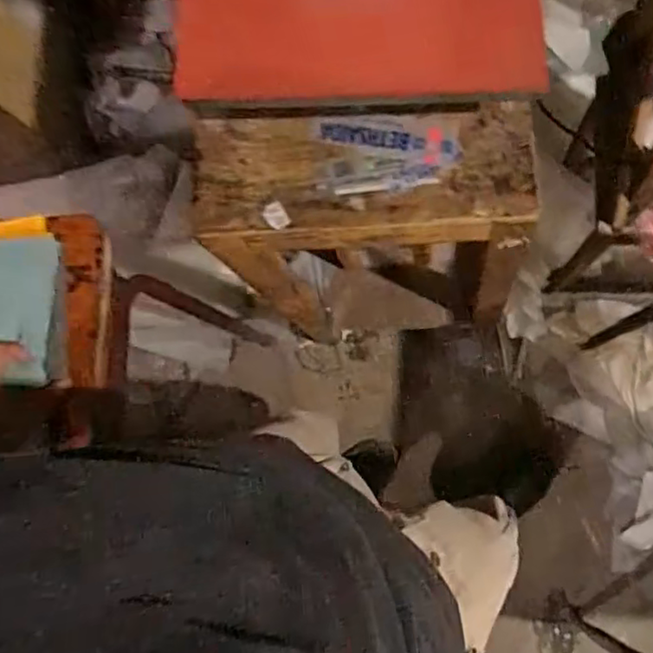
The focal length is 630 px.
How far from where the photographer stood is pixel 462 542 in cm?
69.4

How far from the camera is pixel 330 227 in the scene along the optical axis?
747mm

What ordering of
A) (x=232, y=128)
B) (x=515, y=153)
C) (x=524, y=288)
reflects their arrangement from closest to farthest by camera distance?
(x=515, y=153) → (x=232, y=128) → (x=524, y=288)

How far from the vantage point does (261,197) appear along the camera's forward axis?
77.3 centimetres

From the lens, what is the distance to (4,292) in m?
0.87

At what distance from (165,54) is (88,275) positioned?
3.536ft

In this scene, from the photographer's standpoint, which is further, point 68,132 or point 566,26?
point 68,132

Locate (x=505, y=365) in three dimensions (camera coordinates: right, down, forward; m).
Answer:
(0.433, 0.092, 1.432)

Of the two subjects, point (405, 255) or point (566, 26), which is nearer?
point (405, 255)

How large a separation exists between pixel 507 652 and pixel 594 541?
29.4 cm

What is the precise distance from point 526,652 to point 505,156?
1.08 meters

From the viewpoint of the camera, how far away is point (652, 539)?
1.22m

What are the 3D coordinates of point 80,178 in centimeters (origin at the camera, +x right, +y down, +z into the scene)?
(-56.3, -36.9, 170.6)

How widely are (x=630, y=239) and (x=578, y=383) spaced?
497 millimetres

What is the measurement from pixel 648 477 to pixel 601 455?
111 mm

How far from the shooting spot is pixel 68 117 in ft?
5.78

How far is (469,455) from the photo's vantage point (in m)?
1.46

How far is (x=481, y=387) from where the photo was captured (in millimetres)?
1453

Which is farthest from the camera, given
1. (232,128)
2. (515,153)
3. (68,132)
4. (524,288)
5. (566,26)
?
(68,132)

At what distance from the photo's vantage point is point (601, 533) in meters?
1.29

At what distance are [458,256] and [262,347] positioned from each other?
52.7 cm

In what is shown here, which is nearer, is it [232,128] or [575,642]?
[232,128]

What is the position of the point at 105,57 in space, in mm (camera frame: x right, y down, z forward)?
(-512, -670, 1688)
